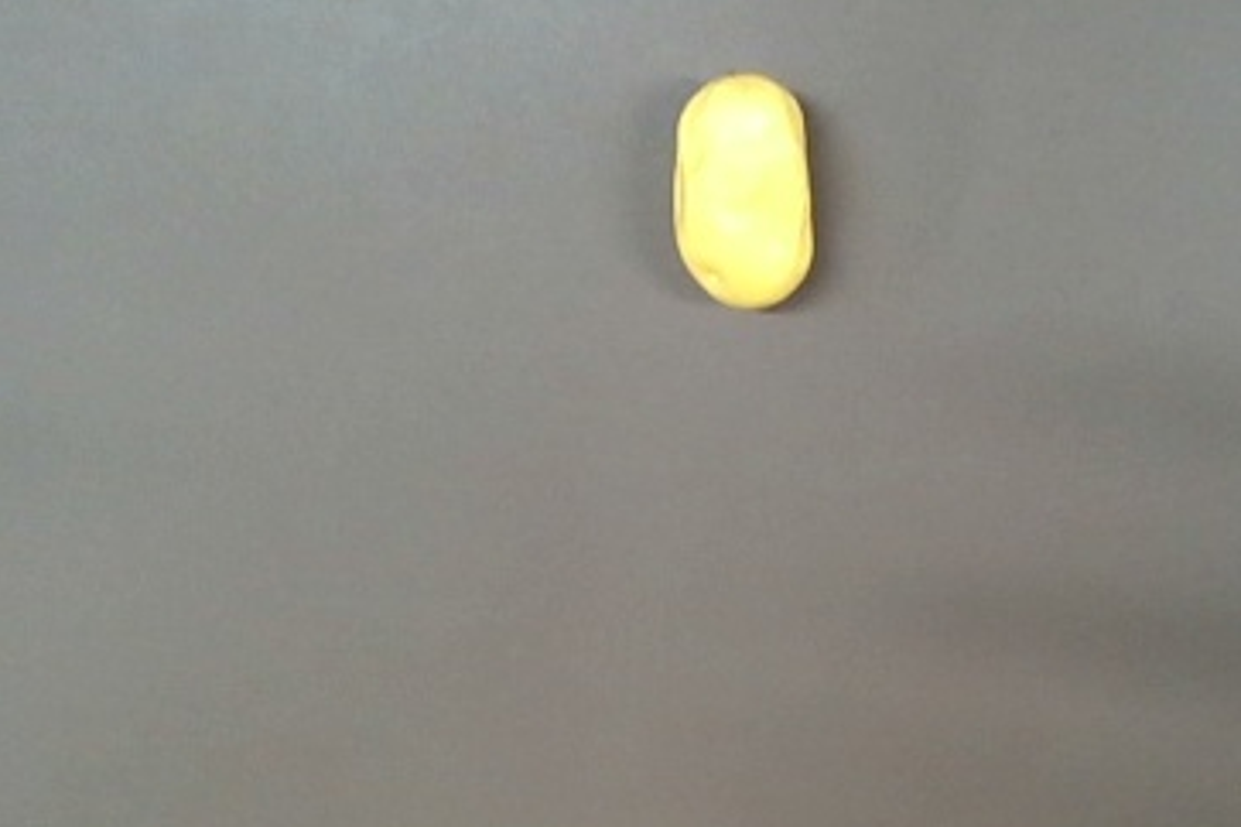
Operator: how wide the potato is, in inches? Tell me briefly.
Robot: The breadth of the potato is about 2.2in.
